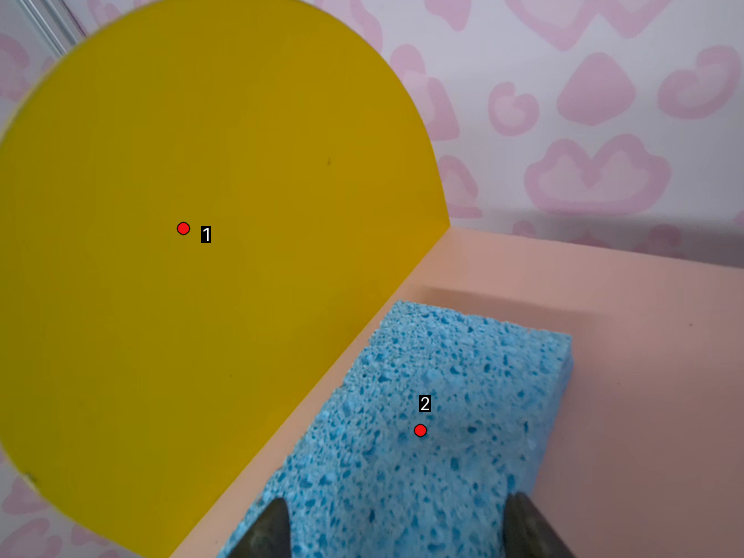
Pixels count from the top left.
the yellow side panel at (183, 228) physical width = 15.9 cm
